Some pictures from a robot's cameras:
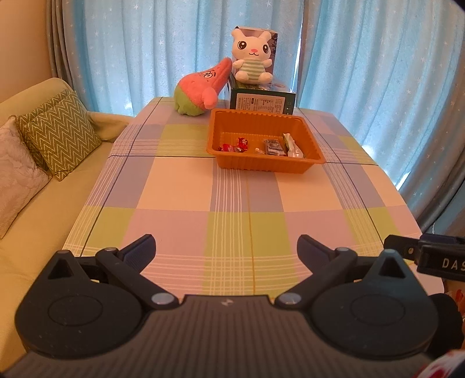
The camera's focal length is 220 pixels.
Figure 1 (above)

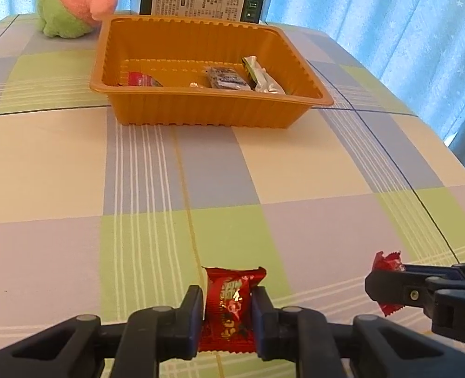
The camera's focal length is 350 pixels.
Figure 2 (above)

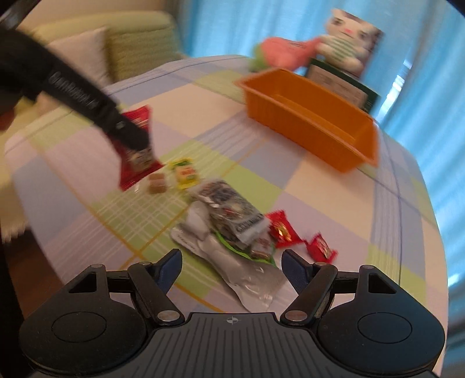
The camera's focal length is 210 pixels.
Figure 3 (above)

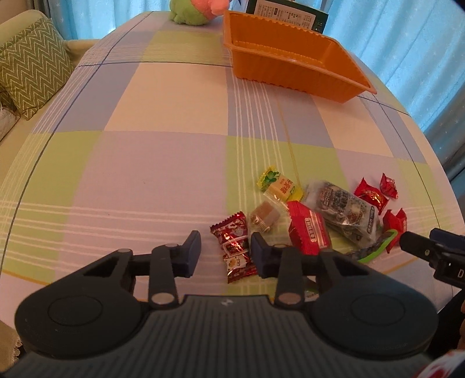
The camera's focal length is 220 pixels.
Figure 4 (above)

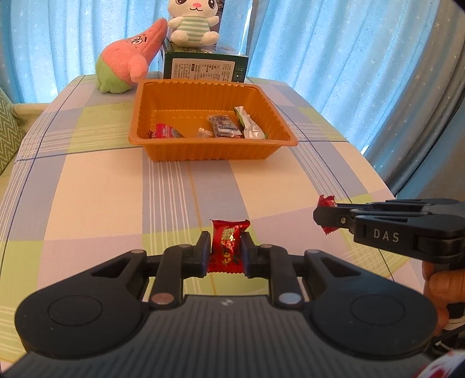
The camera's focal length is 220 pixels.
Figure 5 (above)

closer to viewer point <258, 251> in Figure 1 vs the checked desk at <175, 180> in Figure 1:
point <258, 251> in Figure 1
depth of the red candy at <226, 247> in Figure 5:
14.3 cm
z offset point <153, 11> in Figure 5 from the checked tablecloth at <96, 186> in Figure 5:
30.9 cm
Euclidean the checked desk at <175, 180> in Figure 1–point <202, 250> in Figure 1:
18.4 cm
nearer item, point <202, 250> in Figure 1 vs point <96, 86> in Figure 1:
point <202, 250> in Figure 1
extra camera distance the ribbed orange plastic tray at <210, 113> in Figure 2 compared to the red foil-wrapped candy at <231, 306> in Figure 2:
24.2 cm
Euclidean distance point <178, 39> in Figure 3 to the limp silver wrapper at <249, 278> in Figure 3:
156.7 cm
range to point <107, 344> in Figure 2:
8.6 cm
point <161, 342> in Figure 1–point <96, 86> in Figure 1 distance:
149.7 cm
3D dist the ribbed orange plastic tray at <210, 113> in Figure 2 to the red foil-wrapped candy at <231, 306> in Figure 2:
27.7 cm
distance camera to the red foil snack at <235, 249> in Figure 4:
15.7 cm
